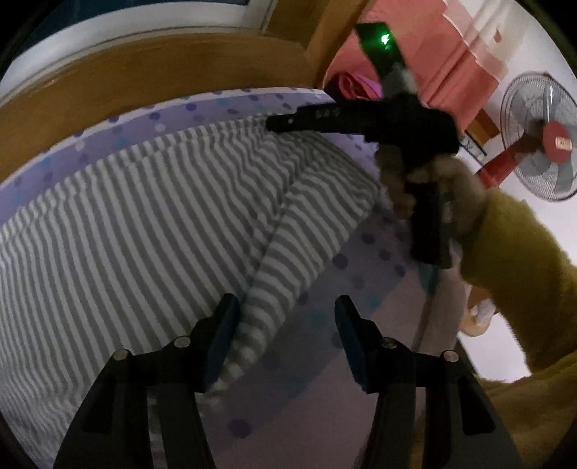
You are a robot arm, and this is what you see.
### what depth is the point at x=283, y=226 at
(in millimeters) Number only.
142

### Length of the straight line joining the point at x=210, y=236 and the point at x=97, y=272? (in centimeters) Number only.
7.4

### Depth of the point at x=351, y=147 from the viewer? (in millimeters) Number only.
246

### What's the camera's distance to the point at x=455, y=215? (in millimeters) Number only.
122

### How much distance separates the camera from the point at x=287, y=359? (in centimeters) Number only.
11.2

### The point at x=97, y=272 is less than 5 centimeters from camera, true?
No

